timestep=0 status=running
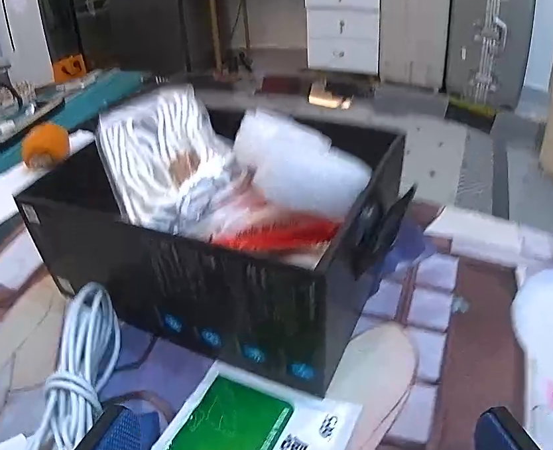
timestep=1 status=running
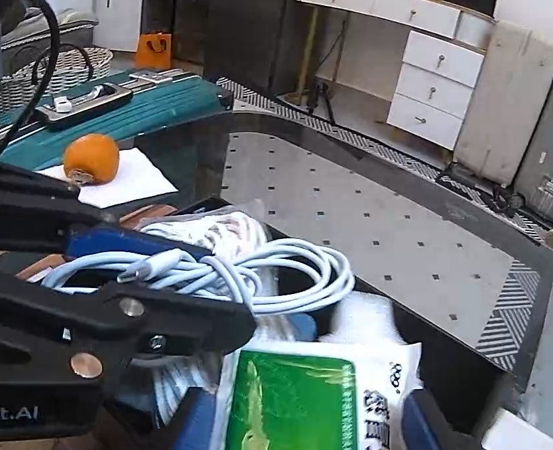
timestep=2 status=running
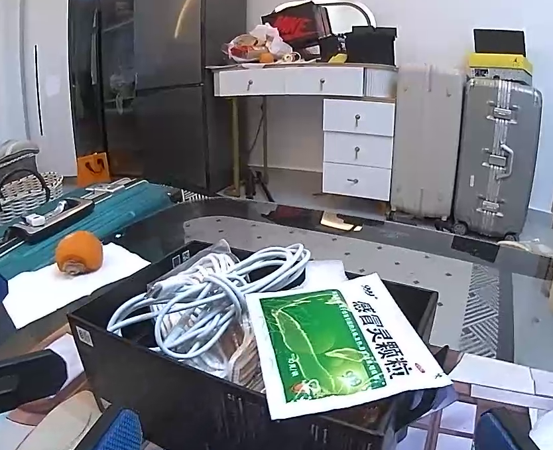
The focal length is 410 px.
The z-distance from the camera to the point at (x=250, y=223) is 57.5 cm.
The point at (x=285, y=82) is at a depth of 193.7 cm.
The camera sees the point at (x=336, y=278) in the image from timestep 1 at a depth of 16.0 cm.
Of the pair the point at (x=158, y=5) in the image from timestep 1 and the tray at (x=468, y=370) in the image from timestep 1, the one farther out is the point at (x=158, y=5) in the image from timestep 1.
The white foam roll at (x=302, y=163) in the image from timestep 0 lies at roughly 15.2 cm from the camera.
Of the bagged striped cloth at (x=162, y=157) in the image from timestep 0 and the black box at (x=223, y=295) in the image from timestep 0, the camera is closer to the black box.
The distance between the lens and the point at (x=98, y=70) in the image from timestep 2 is 256.3 cm.
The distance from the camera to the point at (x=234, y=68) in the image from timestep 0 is 226.1 cm.
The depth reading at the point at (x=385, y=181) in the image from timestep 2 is 188.1 cm.
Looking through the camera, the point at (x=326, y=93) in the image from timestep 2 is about 185.2 cm away.
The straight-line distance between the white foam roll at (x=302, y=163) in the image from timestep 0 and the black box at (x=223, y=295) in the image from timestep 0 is 5.7 cm.
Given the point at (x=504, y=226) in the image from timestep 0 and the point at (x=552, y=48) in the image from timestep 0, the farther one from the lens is the point at (x=552, y=48) in the image from timestep 0.
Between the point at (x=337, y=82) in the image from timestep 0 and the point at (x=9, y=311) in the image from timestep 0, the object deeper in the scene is the point at (x=337, y=82) in the image from timestep 0.
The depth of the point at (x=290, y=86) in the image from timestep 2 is 192.8 cm.
